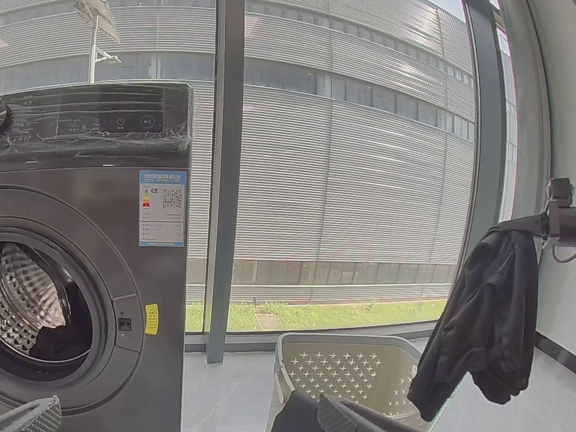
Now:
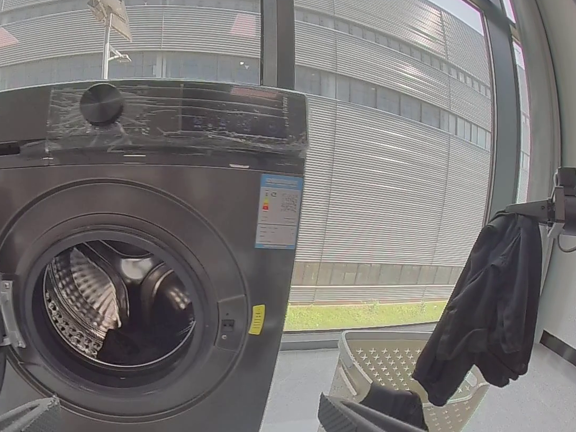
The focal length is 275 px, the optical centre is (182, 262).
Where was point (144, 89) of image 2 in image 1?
[29, 100]
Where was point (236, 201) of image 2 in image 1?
[116, 200]
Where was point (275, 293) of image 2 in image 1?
[171, 291]
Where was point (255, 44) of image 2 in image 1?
[208, 40]
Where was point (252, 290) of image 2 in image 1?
[142, 289]
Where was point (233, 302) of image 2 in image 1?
[126, 300]
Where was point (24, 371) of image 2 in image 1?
out of view
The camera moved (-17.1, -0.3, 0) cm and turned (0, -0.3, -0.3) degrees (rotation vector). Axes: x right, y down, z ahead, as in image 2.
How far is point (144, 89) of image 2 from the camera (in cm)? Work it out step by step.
In image 1: (29, 100)
Lens distortion: too large to triangulate
Depth by eye ~ 34.6 cm
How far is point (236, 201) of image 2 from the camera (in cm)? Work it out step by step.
In image 1: (116, 200)
Lens distortion: small
Corrected for the turn = (116, 200) rotated by (0, 0.3, 0.3) degrees = (118, 200)
Disparity in x = 118 - 236 = -118 px
Pixels from centre = 118 - 182 = -64 px
Depth = (focal length * move right - pixels from centre * move ahead) / disparity = (275 * (-17.1) - (-64) * 0) / (-118) = (-4702.5 - 0) / (-118) = -4702.5 / (-118) = 39.9 cm
